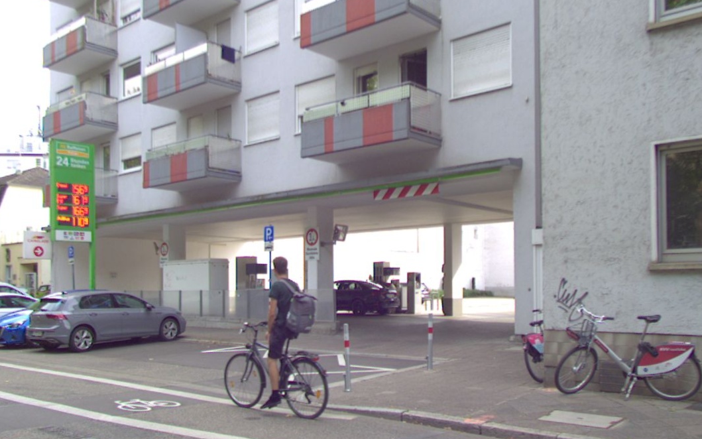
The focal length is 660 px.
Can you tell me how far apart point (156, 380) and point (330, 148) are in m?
7.79

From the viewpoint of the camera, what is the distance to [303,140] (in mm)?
19432

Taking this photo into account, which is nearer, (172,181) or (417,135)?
(417,135)

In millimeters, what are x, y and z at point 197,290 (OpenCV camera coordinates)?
(-5535, 2472, 23435)

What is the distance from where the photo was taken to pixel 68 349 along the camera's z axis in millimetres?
15756

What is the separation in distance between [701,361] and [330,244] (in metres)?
13.3

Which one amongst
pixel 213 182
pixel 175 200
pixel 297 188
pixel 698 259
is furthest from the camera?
pixel 175 200

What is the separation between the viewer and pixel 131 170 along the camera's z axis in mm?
25618

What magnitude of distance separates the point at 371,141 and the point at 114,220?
517 inches

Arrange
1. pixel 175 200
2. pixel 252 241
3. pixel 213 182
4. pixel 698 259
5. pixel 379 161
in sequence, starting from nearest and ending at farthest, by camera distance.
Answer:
pixel 698 259
pixel 379 161
pixel 213 182
pixel 175 200
pixel 252 241

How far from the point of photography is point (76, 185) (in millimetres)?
22383

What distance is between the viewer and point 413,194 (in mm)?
16605

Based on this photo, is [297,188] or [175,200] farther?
[175,200]

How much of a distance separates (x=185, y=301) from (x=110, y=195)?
552cm

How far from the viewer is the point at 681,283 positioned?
315 inches

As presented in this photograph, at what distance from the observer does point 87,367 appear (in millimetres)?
13097

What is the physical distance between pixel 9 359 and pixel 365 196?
9.73 meters

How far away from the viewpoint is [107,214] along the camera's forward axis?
86.5 feet

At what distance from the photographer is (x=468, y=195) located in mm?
18568

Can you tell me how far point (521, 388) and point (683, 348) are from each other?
7.12ft

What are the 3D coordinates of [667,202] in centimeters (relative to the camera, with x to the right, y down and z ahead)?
(387, -20, 828)

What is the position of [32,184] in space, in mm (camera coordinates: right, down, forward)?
(-28762, -3097, 59204)
